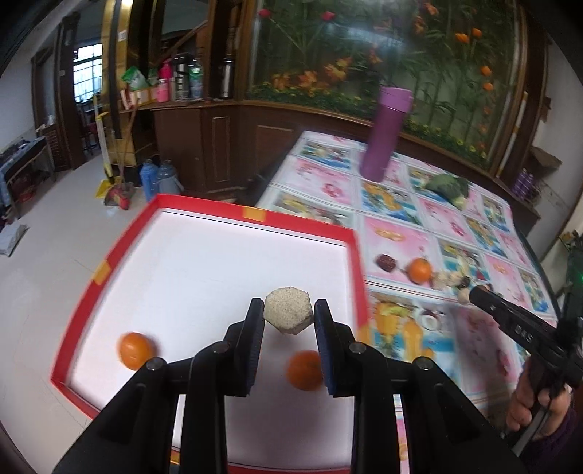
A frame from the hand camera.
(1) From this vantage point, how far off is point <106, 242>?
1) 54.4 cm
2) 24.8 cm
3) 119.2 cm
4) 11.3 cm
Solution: 3) 119.2 cm
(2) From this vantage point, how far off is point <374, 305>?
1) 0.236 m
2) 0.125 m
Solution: 1) 0.236 m
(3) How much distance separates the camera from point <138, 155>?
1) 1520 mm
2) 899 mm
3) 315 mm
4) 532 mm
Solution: 1) 1520 mm
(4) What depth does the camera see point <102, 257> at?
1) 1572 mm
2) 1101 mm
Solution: 2) 1101 mm
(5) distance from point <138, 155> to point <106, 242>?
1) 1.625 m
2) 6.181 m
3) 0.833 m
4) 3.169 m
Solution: 3) 0.833 m
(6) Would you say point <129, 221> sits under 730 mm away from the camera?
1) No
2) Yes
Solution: 1) No
